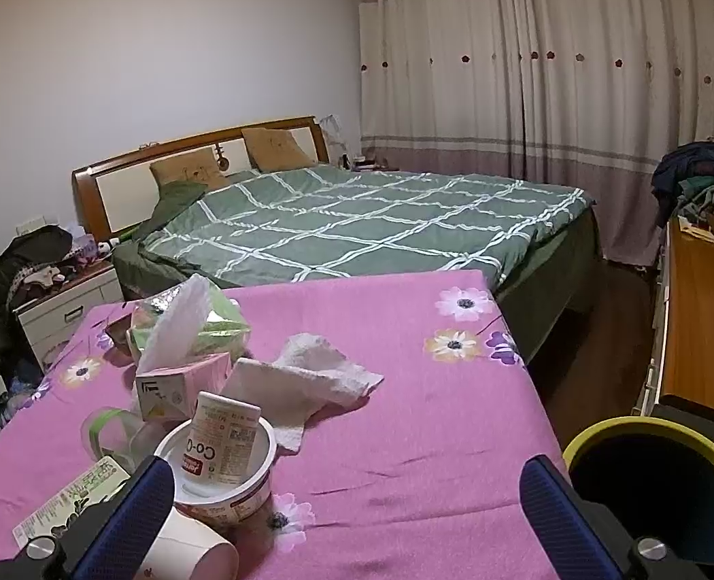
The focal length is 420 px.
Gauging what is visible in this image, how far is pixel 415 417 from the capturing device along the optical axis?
14.05 inches

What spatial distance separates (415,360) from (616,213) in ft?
8.933

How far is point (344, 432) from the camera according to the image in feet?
1.142

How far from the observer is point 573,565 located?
0.069 meters

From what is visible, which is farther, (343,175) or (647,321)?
(343,175)

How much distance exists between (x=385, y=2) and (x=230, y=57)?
4.847 feet

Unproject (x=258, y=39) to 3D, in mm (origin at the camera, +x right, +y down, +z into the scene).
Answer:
(-701, -1896, 2659)

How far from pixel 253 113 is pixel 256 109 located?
45 millimetres

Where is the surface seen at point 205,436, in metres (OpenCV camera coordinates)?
(-0.101, 0.095, 0.253)

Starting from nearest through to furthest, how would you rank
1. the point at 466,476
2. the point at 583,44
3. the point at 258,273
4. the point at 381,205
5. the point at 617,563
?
1. the point at 617,563
2. the point at 466,476
3. the point at 258,273
4. the point at 381,205
5. the point at 583,44

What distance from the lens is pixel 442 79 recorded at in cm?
301.1

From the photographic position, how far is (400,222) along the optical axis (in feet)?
5.370

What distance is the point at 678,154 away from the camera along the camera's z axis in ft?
5.532

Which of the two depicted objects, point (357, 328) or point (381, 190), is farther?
point (381, 190)

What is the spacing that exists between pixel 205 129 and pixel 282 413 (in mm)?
2672

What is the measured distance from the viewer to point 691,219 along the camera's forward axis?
4.970ft

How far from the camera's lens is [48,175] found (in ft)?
6.027

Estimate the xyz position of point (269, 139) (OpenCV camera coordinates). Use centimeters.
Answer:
(-59.9, -107.1, 276.5)

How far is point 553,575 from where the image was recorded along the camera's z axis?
196 mm

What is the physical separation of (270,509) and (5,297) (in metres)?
2.061

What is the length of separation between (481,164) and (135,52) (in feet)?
8.457

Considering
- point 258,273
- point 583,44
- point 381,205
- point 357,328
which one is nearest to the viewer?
point 357,328

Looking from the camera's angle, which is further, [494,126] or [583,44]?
[494,126]
